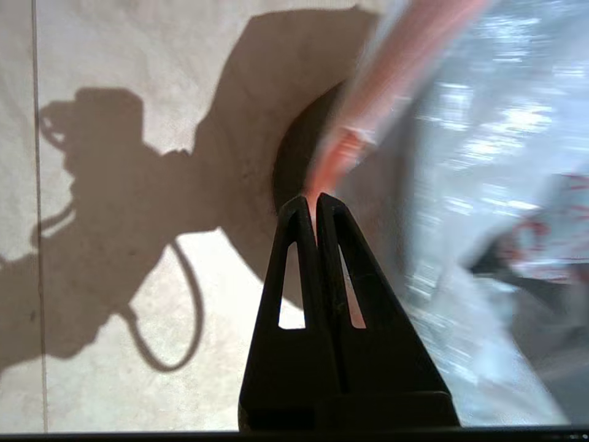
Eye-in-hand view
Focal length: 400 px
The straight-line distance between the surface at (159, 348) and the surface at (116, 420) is 0.081 meters.
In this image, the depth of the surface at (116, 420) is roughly 0.374 meters.
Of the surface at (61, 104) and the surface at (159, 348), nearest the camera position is the surface at (61, 104).
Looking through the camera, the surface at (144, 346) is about 0.374 meters away.
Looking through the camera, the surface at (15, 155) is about 0.321 meters away.
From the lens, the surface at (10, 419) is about 0.345 meters away.
